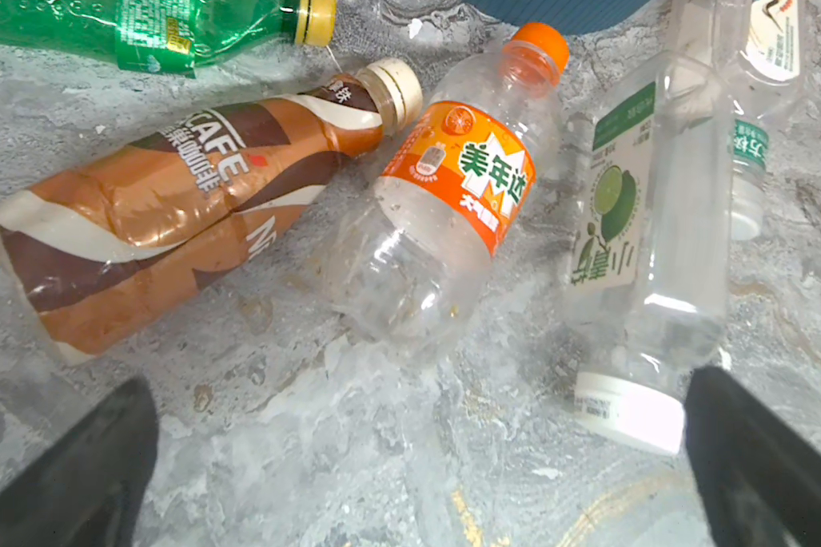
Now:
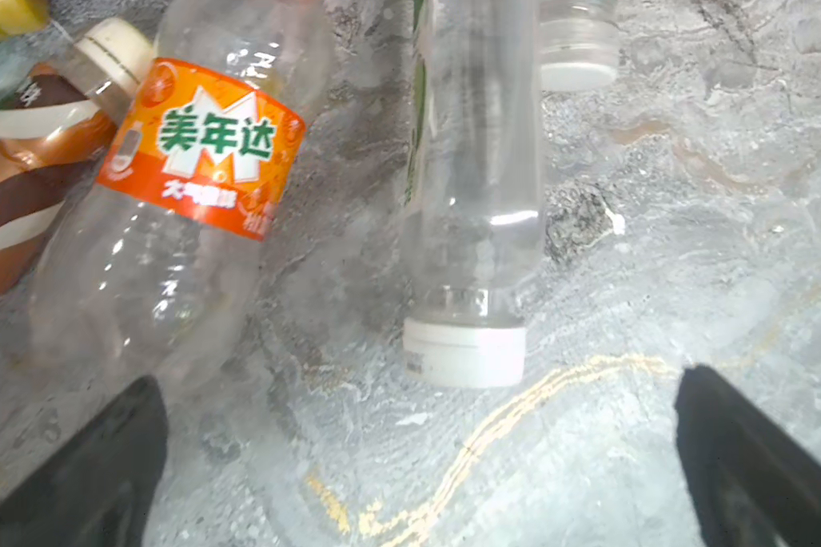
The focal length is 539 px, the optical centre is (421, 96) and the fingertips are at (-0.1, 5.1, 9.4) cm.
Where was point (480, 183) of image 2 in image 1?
[676, 276]
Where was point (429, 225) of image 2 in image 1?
[635, 296]
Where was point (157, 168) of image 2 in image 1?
[456, 182]
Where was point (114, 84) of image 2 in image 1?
[393, 107]
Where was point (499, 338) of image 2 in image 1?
[672, 406]
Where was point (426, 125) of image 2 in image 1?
[632, 220]
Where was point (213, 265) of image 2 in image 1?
[471, 272]
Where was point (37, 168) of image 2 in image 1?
[336, 151]
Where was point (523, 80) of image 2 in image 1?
[715, 211]
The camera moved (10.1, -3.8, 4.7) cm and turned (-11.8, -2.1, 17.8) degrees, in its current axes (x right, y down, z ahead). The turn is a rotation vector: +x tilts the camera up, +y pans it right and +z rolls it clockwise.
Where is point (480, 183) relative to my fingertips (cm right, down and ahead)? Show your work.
In image 1: (676, 276)
Lens distortion: small
Without the rotation = (676, 276) rotated by (11.8, 2.1, -17.8) degrees = (718, 76)
Shift in x = 718 - 480 = 238 px
Pixels from centre = 718 - 421 = 297 px
Depth = (focal length * move right - pixels from centre * move ahead) / shift = (539 * 10.1 - 297 * 4.7) / 238 = (5443.9 - 1395.9) / 238 = 4048 / 238 = 17.0 cm
Right of the camera = (x - centre x) * depth / focal length = (480 - 421) * 17.0 / 539 = 1.9 cm
Down from the camera = (y - centre y) * depth / focal length = (183 - 96) * 17.0 / 539 = 2.7 cm
Offset = (right, down, depth) - fingertips = (1.9, 2.7, 17.0) - (-0.1, 5.1, 9.4) = (2.0, -2.4, 7.6) cm
Would the fingertips close on that exact spot? no
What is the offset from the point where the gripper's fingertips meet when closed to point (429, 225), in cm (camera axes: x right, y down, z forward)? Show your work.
In image 1: (635, 296)
Lens distortion: small
Without the rotation = (635, 296) rotated by (11.8, 2.1, -17.8) degrees = (682, 106)
Shift in x = 682 - 429 = 253 px
Pixels from centre = 682 - 421 = 261 px
Depth = (focal length * move right - pixels from centre * move ahead) / shift = (539 * 10.1 - 261 * 4.7) / 253 = (5443.9 - 1226.7) / 253 = 4217.2 / 253 = 16.7 cm
Right of the camera: about 0.3 cm
Down from the camera: about 3.7 cm
Offset = (right, down, depth) - fingertips = (0.3, 3.7, 16.7) - (-0.1, 5.1, 9.4) = (0.4, -1.4, 7.3) cm
Would the fingertips close on that exact spot? no
